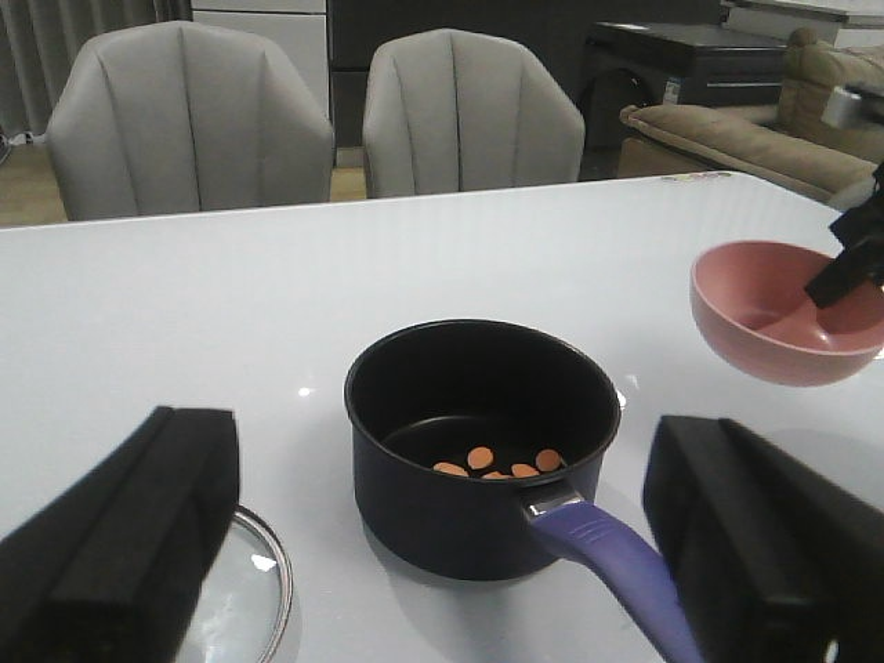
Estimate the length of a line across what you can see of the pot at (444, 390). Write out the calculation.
Real size ≈ 14.9 cm
Edges: (501, 577), (585, 355)
Size in the image = √((585 − 501)² + (577 − 355)²) = 237 px
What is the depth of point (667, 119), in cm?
181.6
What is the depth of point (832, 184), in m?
1.43
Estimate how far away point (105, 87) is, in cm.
118.1
